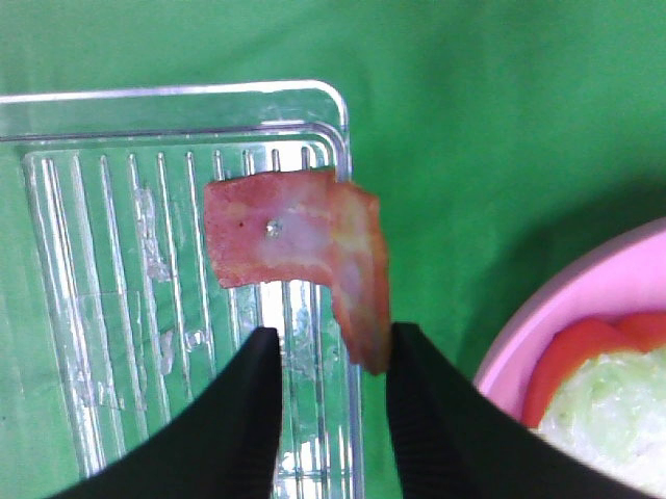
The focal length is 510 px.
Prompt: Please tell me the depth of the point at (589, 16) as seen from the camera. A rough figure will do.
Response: About 177 millimetres

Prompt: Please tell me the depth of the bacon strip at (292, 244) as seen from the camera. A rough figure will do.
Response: About 197 millimetres

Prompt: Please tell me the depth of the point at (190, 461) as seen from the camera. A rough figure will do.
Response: About 67 millimetres

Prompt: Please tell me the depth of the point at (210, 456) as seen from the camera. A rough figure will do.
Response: About 68 millimetres

